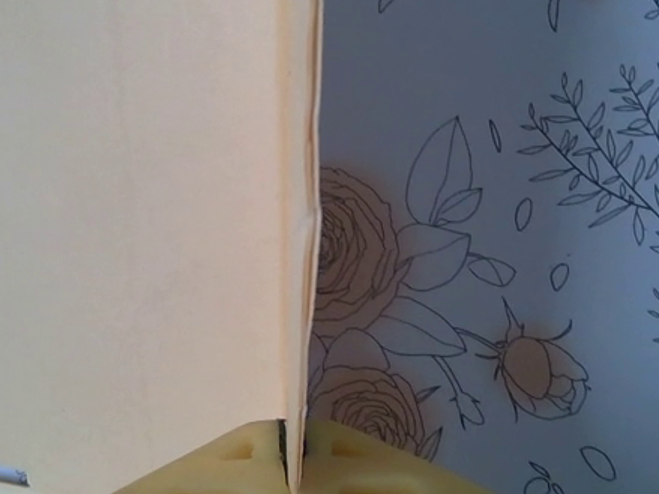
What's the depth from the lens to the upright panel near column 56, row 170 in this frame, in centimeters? About 11.6 cm.
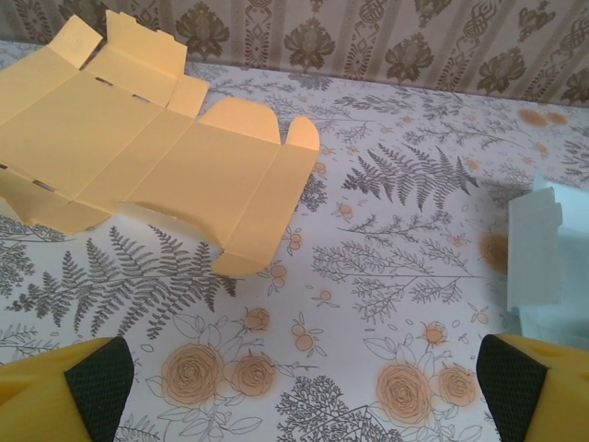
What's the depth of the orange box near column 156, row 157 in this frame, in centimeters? About 35.1 cm.
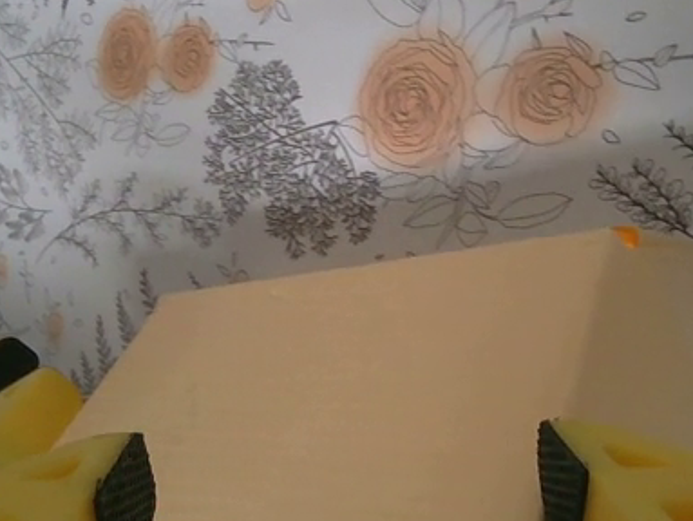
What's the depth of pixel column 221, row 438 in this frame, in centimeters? About 15.9 cm.
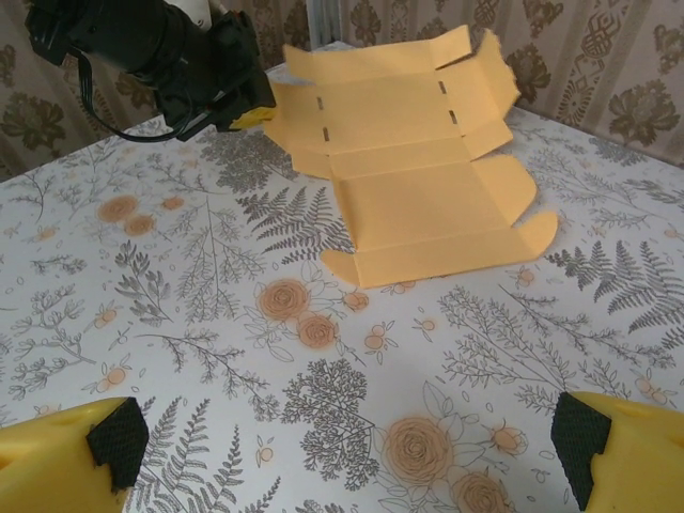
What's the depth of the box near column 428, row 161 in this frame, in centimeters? About 43.5 cm.
